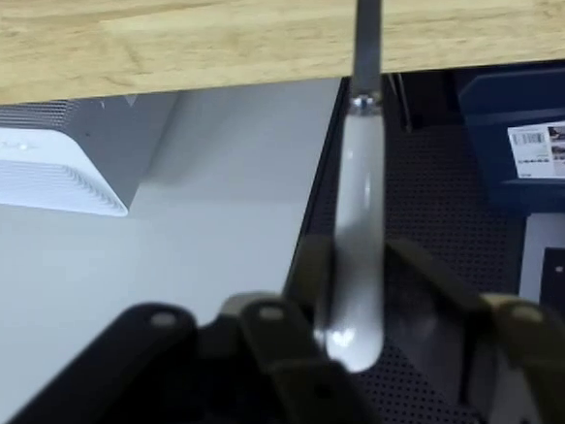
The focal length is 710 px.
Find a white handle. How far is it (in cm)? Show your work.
Position in the image: (356, 257)
Endpoints: (334, 241), (384, 241)
Size in the image = 384 - 334 = 50 px
Real size ≈ 1.1 cm
Distance from the camera = focal length * real size / size in the image = 710 * 1.1 / 50 = 15.6 cm
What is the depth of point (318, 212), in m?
1.110
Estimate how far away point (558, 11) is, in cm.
35.5
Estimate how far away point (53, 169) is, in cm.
113.9
